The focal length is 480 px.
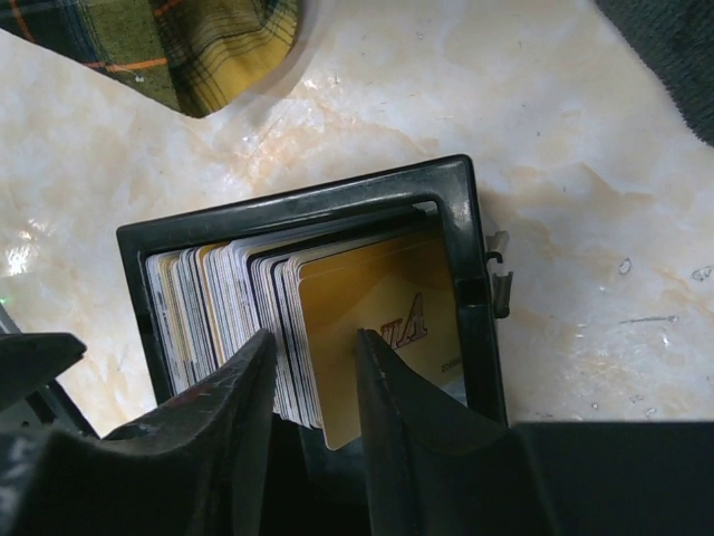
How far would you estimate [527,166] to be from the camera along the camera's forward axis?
0.619ft

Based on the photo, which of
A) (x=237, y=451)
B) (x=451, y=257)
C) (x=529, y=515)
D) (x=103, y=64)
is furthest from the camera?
(x=103, y=64)

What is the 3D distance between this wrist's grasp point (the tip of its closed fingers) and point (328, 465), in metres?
0.120

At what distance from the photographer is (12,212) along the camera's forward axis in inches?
11.19

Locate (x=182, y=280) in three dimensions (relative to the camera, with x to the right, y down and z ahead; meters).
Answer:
(-0.057, 0.004, 0.154)

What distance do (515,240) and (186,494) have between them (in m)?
0.171

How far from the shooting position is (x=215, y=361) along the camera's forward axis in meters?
0.156

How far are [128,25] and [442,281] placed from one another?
0.475 feet

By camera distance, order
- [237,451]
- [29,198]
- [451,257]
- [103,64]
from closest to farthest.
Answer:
[237,451] → [451,257] → [103,64] → [29,198]

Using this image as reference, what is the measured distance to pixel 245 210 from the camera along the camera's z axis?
14.4cm

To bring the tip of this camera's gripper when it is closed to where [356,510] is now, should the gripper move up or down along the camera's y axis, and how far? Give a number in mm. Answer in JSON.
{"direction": "down", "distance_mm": 97}

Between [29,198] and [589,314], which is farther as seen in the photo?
[29,198]

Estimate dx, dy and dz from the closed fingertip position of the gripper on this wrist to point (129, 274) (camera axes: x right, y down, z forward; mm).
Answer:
(-67, -19, 15)

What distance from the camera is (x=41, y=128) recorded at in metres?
0.264

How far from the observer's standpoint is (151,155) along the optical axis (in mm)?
243

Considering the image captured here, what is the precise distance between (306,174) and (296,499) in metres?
0.155

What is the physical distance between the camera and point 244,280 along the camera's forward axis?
0.143 meters

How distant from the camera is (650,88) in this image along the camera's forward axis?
0.563ft

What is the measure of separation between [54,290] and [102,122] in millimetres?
111

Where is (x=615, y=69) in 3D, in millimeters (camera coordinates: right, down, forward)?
(91, -70, 174)

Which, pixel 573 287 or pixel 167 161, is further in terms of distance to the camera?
pixel 167 161

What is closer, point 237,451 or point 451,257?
point 237,451

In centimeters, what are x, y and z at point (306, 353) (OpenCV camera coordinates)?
(-1.5, 2.4, 13.7)

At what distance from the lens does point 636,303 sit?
0.609 ft

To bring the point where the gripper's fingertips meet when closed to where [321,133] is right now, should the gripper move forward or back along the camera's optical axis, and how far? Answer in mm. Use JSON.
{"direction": "forward", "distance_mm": 64}

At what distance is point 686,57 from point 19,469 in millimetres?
179

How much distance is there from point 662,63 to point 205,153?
0.611 feet
